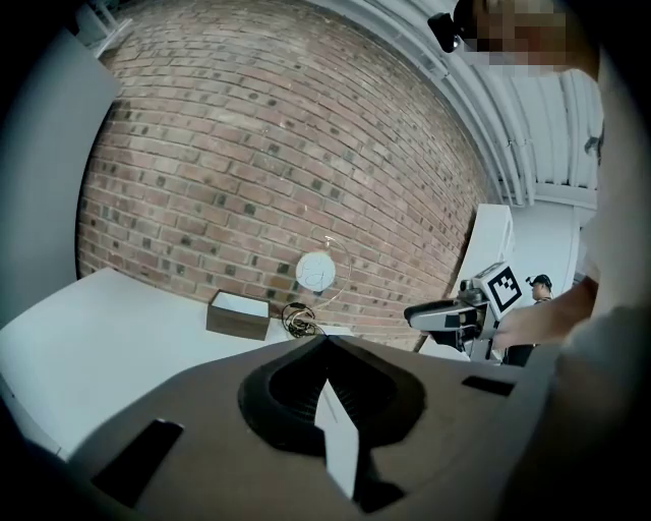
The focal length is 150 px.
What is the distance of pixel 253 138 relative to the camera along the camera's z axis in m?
0.429

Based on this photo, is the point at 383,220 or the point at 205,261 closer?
the point at 205,261

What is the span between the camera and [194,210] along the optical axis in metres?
0.422

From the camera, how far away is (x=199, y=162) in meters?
0.385

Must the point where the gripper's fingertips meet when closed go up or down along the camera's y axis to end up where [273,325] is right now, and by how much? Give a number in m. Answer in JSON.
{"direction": "down", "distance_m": 0.210}

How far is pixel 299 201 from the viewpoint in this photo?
1.798 ft

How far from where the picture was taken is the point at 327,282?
1.597ft

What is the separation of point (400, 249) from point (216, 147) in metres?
0.936

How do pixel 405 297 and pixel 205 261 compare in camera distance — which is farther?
pixel 405 297

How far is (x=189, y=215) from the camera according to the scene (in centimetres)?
41.9

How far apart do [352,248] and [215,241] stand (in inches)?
21.67

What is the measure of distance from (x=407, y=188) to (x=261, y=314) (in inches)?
35.02

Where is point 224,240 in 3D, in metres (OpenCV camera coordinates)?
(-0.368, -0.070, 0.486)

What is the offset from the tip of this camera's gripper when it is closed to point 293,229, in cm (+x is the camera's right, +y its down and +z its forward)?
(-13.7, -17.0, 45.6)

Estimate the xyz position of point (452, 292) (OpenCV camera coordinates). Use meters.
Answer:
(1.004, 0.262, 1.030)

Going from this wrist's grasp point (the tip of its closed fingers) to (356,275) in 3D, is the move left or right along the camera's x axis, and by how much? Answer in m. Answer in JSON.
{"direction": "right", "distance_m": 0.130}

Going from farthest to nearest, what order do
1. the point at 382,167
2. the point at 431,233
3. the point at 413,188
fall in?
the point at 431,233
the point at 413,188
the point at 382,167

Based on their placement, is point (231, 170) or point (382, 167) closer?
point (231, 170)

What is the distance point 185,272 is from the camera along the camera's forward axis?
0.453 meters

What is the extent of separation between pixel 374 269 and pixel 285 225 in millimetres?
477

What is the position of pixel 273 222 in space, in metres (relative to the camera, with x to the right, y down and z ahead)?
(-0.199, -0.138, 0.534)

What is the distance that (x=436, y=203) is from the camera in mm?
813

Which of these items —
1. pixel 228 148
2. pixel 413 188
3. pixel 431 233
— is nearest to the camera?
pixel 228 148

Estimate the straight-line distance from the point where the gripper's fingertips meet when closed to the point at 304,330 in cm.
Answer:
51.5

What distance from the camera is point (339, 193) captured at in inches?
23.31

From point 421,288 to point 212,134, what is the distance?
4.460ft

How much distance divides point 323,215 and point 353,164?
255 millimetres
